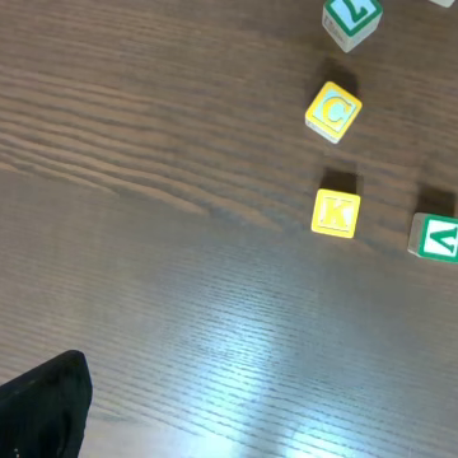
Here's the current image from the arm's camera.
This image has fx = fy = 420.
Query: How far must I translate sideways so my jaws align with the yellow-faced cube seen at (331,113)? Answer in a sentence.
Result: The side offset from the fingertips to the yellow-faced cube seen at (331,113) works out to 3.2 cm to the right.
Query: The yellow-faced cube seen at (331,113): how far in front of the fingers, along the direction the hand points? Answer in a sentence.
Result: Projected onto the approach axis, the distance from the fingertips to the yellow-faced cube seen at (331,113) comes to 22.0 cm.
